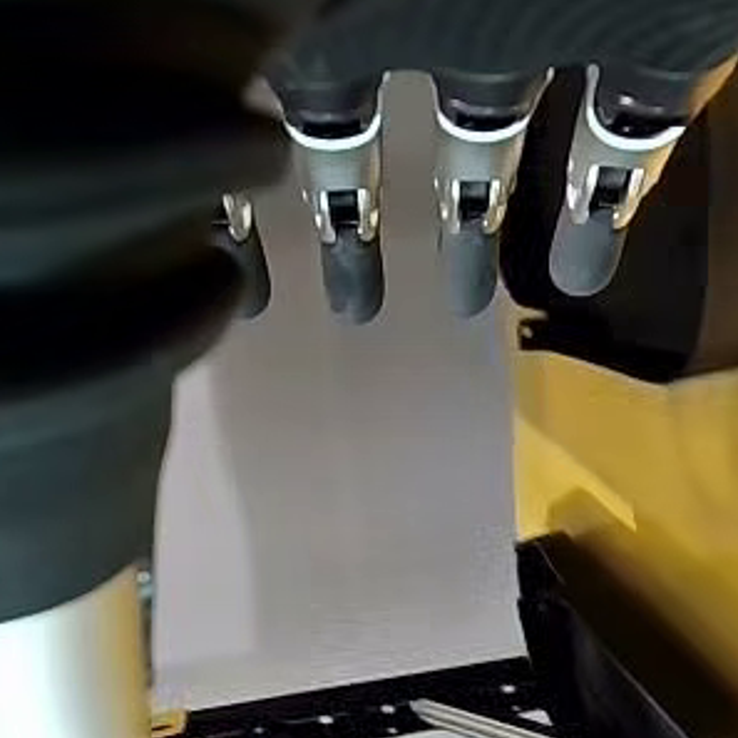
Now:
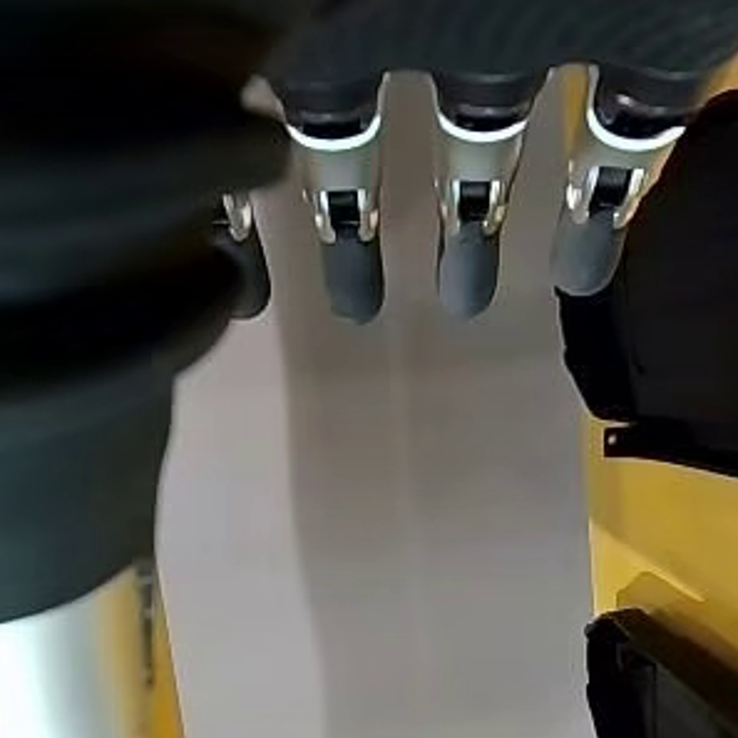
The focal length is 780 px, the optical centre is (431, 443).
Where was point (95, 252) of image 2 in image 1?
on the gripper
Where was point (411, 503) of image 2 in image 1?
[338, 390]
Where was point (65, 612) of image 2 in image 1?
on the gripper
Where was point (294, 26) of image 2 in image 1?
on the gripper
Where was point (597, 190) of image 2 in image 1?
on the gripper
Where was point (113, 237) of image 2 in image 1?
on the gripper
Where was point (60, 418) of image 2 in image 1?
on the gripper
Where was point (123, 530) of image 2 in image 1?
on the gripper
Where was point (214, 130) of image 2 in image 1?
on the gripper
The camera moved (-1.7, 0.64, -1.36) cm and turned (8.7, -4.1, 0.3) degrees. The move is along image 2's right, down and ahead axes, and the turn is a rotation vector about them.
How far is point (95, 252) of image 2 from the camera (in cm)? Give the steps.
Match in image 1: it moves with the camera, so can't triangulate
Depth ~ 5.2 cm
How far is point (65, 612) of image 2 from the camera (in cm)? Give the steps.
Match in image 1: it moves with the camera, so can't triangulate
Depth ~ 6.5 cm
